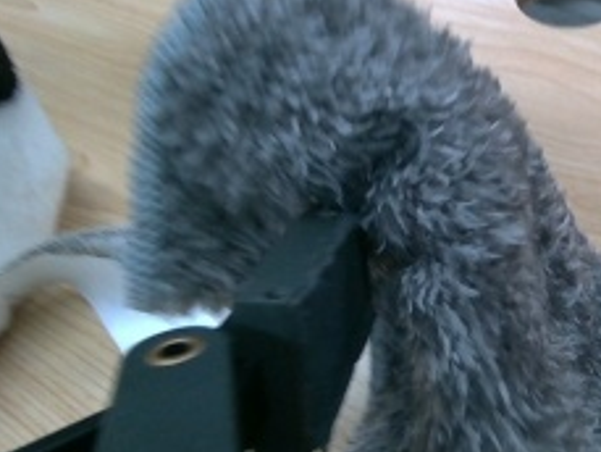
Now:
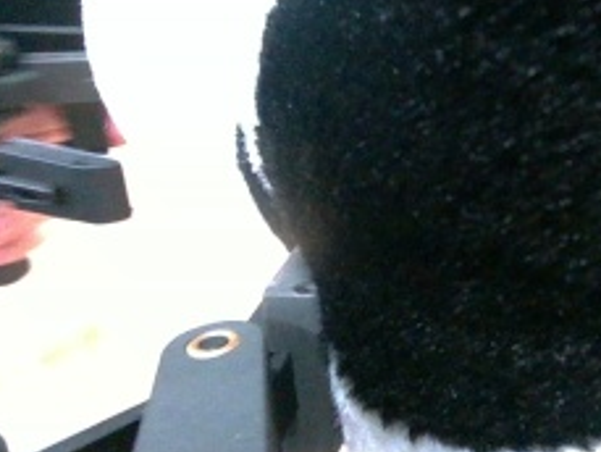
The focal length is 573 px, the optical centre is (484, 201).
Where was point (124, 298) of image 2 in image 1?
out of view
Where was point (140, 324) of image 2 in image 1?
out of view
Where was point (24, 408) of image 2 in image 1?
out of view
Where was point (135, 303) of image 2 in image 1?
out of view
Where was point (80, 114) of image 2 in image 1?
out of view
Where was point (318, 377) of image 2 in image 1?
moved
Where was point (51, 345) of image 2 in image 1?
out of view
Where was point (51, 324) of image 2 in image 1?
out of view
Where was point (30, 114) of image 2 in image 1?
out of view
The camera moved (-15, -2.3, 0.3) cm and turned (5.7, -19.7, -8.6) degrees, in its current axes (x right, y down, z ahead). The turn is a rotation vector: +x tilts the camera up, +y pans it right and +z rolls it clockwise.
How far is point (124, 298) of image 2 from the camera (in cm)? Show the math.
In image 1: out of view, so can't triangulate
Depth ≈ 33.1 cm
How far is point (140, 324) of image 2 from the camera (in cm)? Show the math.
In image 1: out of view, so can't triangulate
Depth ≈ 31.2 cm
